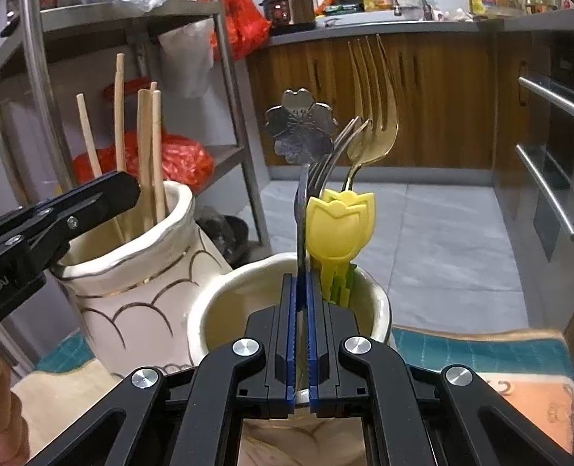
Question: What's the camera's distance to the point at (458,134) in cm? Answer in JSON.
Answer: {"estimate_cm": 128.9}

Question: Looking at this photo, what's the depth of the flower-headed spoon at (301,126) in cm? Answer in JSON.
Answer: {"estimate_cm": 12.8}

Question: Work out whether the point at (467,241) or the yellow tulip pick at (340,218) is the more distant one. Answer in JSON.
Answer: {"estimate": "point at (467,241)"}

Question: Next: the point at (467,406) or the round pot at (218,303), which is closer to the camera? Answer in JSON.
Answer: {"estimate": "point at (467,406)"}

